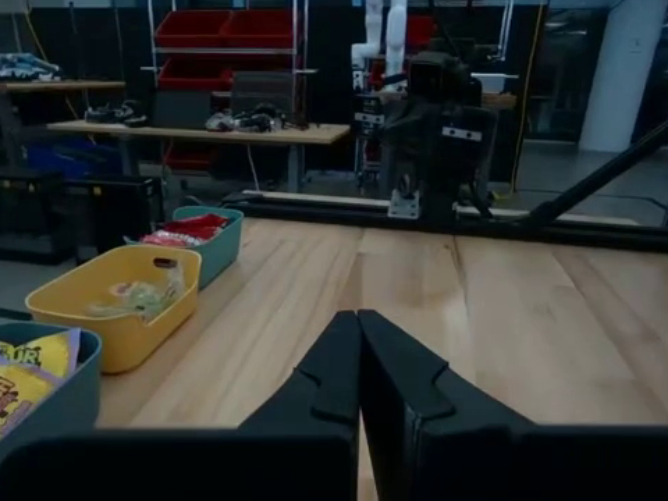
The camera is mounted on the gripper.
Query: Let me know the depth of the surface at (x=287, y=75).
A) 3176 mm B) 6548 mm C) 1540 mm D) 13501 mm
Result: A
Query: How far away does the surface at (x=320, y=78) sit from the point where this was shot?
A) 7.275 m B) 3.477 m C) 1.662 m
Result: B
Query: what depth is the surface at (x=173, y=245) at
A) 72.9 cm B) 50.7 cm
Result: B
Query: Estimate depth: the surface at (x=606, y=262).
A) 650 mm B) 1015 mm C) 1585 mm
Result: A
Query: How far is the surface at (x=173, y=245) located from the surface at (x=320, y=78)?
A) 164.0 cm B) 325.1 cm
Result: B
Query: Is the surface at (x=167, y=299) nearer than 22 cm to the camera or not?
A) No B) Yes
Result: A
